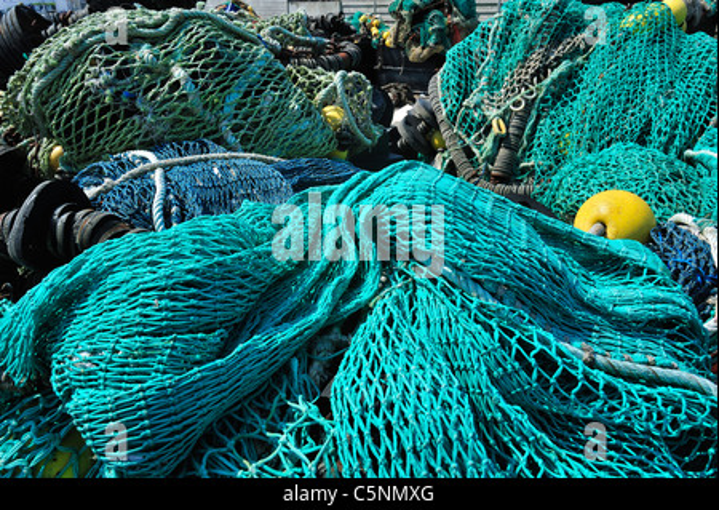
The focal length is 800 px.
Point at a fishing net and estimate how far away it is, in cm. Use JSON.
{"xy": [195, 183], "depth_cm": 247.9}
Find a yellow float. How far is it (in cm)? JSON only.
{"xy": [67, 459], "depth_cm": 182.6}
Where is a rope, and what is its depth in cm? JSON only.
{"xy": [176, 163], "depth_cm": 257.2}
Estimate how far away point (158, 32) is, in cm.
277.3
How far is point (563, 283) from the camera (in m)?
1.984
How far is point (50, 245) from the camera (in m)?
2.169
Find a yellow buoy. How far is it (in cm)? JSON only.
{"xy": [617, 216], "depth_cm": 240.5}
